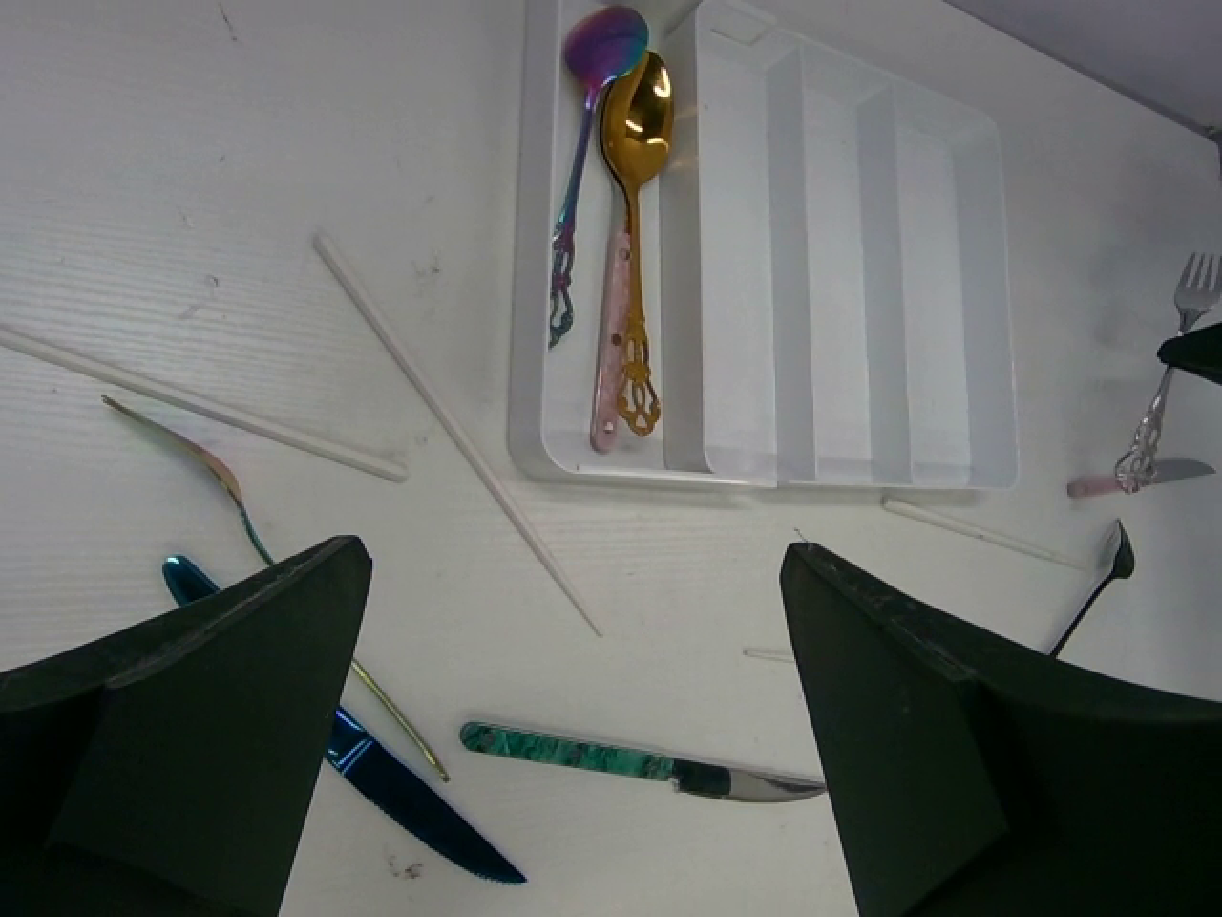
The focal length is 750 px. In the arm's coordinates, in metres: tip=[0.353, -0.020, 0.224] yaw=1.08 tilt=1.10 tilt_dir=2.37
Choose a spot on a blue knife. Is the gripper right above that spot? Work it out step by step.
Blue knife: at (382, 784)
Spot straight below the gripper: (363, 567)
Gap right in the picture ≈ 0.012 m
Gap up in the picture ≈ -0.092 m
Picture right, in the arm's axes = (cos(yaw), sin(yaw)) = (cos(1.08), sin(1.08)) = (0.471, 0.882)
Picture up, in the arm's axes = (-sin(yaw), cos(yaw)) = (-0.882, 0.471)
Move = gap right × picture right + gap up × picture up = 0.012 × (0.471, 0.882) + (-0.092) × (-0.882, 0.471) = (0.087, -0.033) m
Goal = tip + move = (0.353, -0.020) + (0.087, -0.033) = (0.440, -0.053) m
Length of the move = √(0.087² + (-0.033)²) = 0.093 m
Lined up (within 0.02 m)? 0.093 ≥ 0.02, so no
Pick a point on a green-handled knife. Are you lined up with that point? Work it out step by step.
Green-handled knife: at (640, 759)
Spot straight below the gripper: (363, 567)
Gap right in the picture ≈ 0.141 m
Gap up in the picture ≈ -0.095 m
Picture right, in the arm's axes = (cos(yaw), sin(yaw)) = (cos(1.08), sin(1.08)) = (0.471, 0.882)
Picture up, in the arm's axes = (-sin(yaw), cos(yaw)) = (-0.882, 0.471)
Move = gap right × picture right + gap up × picture up = 0.141 × (0.471, 0.882) + (-0.095) × (-0.882, 0.471) = (0.150, 0.080) m
Goal = tip + move = (0.353, -0.020) + (0.150, 0.080) = (0.503, 0.060) m
Length of the move = √(0.150² + 0.080²) = 0.170 m
Lined up (within 0.02 m)? 0.170 ≥ 0.02, so no
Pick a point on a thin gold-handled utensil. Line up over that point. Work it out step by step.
Thin gold-handled utensil: at (247, 526)
Spot straight below the gripper: (363, 567)
Gap right in the picture ≈ -0.048 m
Gap up in the picture ≈ 0.016 m
Picture right, in the arm's axes = (cos(yaw), sin(yaw)) = (cos(1.08), sin(1.08)) = (0.471, 0.882)
Picture up, in the arm's axes = (-sin(yaw), cos(yaw)) = (-0.882, 0.471)
Move = gap right × picture right + gap up × picture up = -0.048 × (0.471, 0.882) + 0.016 × (-0.882, 0.471) = (-0.037, -0.035) m
Goal = tip + move = (0.353, -0.020) + (-0.037, -0.035) = (0.316, -0.055) m
Length of the move = √((-0.037)² + (-0.035)²) = 0.051 m
Lined up before the move (within 0.02 m)? 0.051 ≥ 0.02, so no
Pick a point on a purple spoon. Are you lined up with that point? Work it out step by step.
Purple spoon: at (581, 146)
Spot straight below the gripper: (363, 567)
Gap right in the picture ≈ 0.092 m
Gap up in the picture ≈ 0.216 m
Picture right, in the arm's axes = (cos(yaw), sin(yaw)) = (cos(1.08), sin(1.08)) = (0.471, 0.882)
Picture up, in the arm's axes = (-sin(yaw), cos(yaw)) = (-0.882, 0.471)
Move = gap right × picture right + gap up × picture up = 0.092 × (0.471, 0.882) + 0.216 × (-0.882, 0.471) = (-0.147, 0.183) m
Goal = tip + move = (0.353, -0.020) + (-0.147, 0.183) = (0.206, 0.163) m
Length of the move = √((-0.147)² + 0.183²) = 0.235 m
Lined up (within 0.02 m)? 0.235 ≥ 0.02, so no
